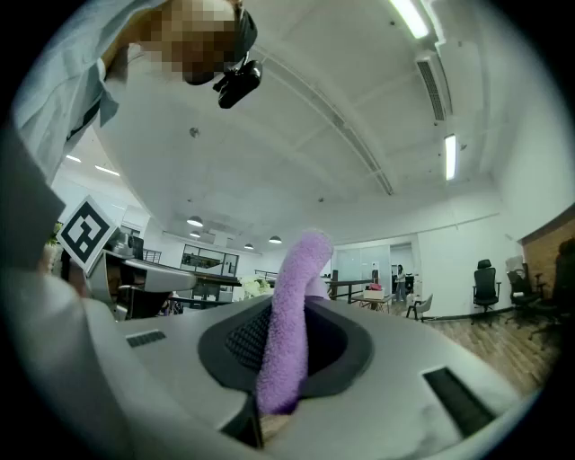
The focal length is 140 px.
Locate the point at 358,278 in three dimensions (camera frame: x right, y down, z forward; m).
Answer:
(2.968, 2.248, 5.168)

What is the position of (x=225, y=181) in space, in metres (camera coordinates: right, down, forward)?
(-1.899, -1.353, 3.753)

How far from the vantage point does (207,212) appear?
17.916ft

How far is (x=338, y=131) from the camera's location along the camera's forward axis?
196.2 cm

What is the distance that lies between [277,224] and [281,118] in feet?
15.781

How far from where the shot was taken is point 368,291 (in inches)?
77.13

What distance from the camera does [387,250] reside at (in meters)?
4.550

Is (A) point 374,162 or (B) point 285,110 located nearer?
(B) point 285,110

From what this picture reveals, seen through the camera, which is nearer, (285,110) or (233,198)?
(285,110)

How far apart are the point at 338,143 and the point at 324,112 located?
2.534 ft

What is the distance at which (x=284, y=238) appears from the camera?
20.878 ft

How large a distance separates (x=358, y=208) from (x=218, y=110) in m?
4.420

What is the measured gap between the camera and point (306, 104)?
5.789 feet

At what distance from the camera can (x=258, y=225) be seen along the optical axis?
6.706m

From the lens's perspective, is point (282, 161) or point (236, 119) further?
point (282, 161)

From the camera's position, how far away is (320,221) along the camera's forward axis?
5.043 metres

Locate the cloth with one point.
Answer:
(291, 315)

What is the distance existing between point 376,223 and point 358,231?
23.74 inches
